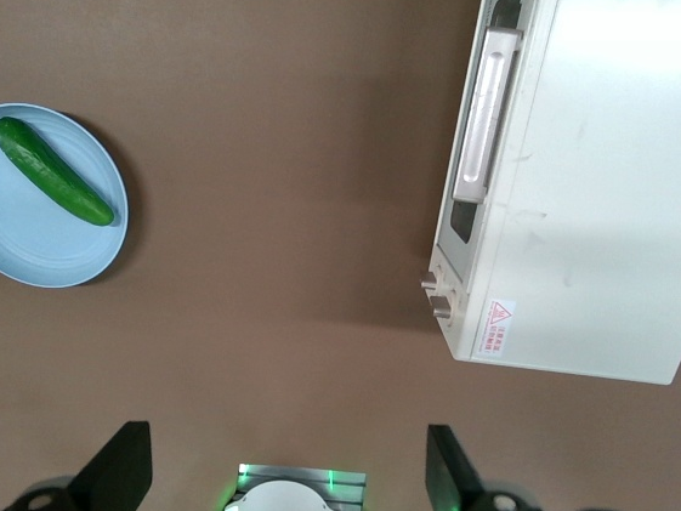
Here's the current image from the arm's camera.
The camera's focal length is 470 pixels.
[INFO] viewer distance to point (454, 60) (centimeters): 53.4
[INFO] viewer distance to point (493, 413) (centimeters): 68.5
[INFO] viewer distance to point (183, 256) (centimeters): 60.5
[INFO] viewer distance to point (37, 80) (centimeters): 53.5
